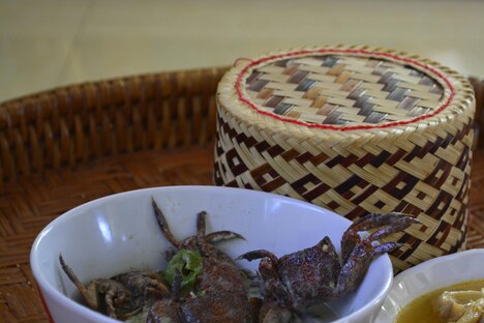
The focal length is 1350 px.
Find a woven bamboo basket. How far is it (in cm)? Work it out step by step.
Pixel: (353, 138)
Edge pixels: (218, 96), (469, 173)
Apparent span = √((469 - 218)² + (173 - 96)²) = 263 px
Actual span ≈ 13.3 cm
Depth = focal length · actual span / apparent span = 1350 · 13.3 / 263 = 68.3 cm
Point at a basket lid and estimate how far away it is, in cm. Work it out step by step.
Pixel: (342, 88)
Edge pixels: (218, 88), (471, 90)
Apparent span = √((471 - 218)² + (90 - 88)²) = 253 px
Actual span ≈ 13.5 cm
Depth = focal length · actual span / apparent span = 1350 · 13.5 / 253 = 72.0 cm
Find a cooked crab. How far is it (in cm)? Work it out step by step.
Pixel: (323, 268)
Edge pixels: (261, 312), (412, 216)
Apparent span = √((412 - 261)² + (312 - 216)²) = 179 px
Actual span ≈ 8.3 cm
Depth = focal length · actual span / apparent span = 1350 · 8.3 / 179 = 62.6 cm
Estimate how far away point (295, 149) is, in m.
0.664
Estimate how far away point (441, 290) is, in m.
0.685
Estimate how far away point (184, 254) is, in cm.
65.3
